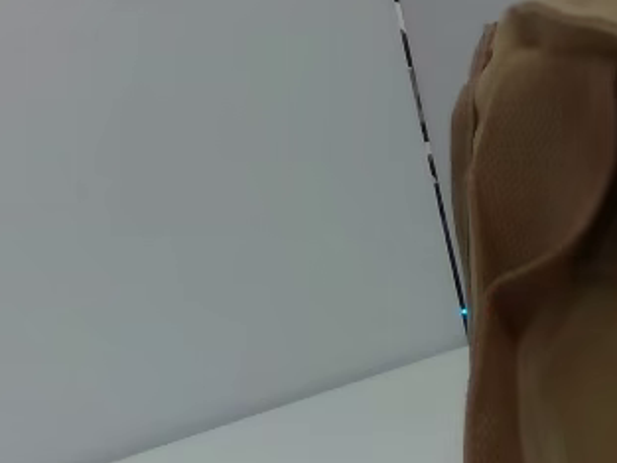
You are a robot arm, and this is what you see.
How far away does the spot at pixel (x=381, y=377) sit from the point where this was shot (meters)?

0.90 m

Camera distance of the spot at pixel (x=440, y=402) (meters)?

0.80 m

How far away does the spot at pixel (x=302, y=67) sit from the point where this was shot (meters)?

0.88 m

I need to know if the spot at pixel (x=66, y=211) is closer than 1 m to the camera. (Y/N)

Y

How far is the spot at pixel (x=302, y=67) to the spot at pixel (x=79, y=136) (meters)?

0.17 m

